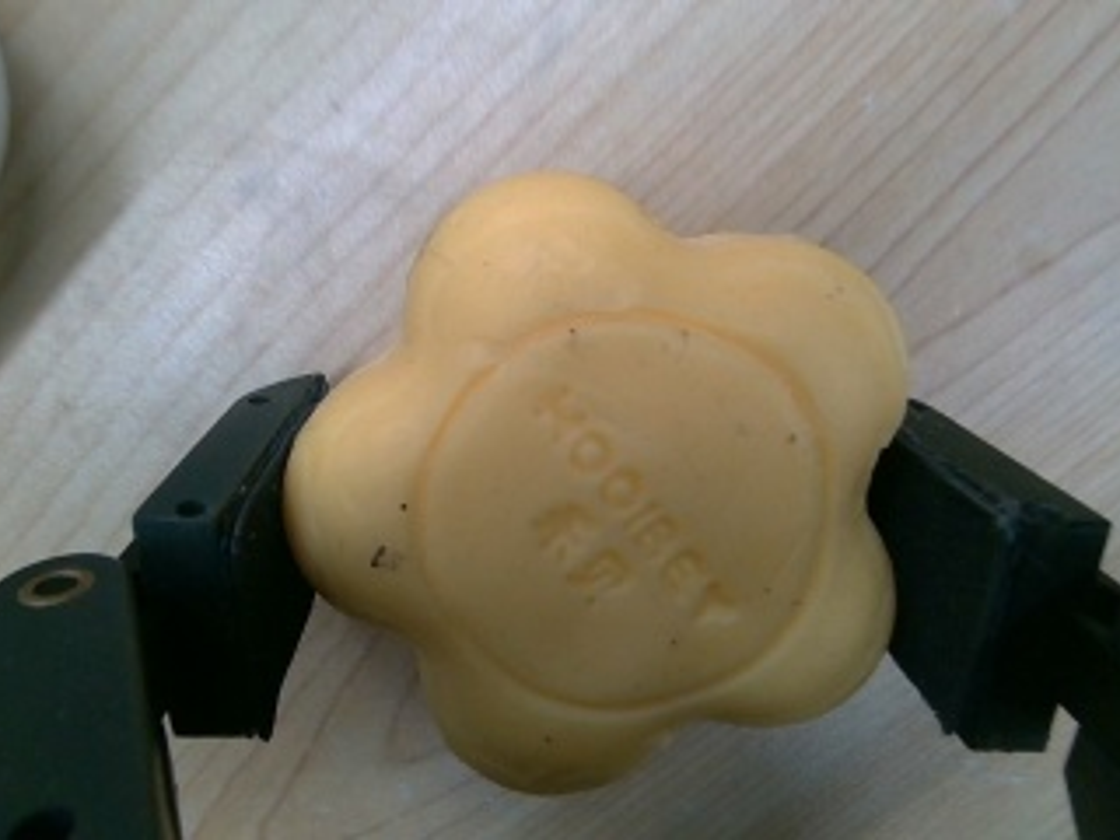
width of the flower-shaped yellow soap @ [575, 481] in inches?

2.2

